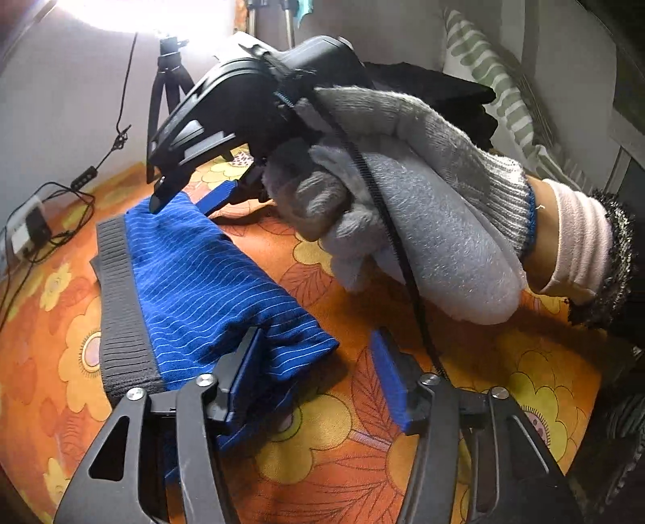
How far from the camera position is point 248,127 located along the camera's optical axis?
0.105 metres

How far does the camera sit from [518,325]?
0.141m

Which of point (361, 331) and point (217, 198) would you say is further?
point (217, 198)

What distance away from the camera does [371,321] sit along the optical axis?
147mm

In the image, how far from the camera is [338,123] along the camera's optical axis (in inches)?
3.74

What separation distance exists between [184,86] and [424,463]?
37.5 cm

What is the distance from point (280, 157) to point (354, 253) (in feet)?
0.202

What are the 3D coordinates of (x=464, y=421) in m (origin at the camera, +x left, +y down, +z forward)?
(-0.049, 0.052, 0.062)

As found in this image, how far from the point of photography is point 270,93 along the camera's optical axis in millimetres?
91

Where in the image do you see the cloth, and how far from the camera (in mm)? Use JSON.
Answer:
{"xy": [208, 289], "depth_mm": 131}

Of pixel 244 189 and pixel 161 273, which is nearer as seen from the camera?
pixel 161 273

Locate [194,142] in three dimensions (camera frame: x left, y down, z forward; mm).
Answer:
(69, -70, 112)

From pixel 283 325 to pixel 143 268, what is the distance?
114mm

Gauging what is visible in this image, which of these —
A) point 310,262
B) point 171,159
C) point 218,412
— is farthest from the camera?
point 310,262

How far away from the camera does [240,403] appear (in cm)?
7.4

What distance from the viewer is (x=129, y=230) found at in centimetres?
15.8

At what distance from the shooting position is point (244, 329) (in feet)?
0.381

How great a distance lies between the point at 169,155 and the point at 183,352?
109 mm
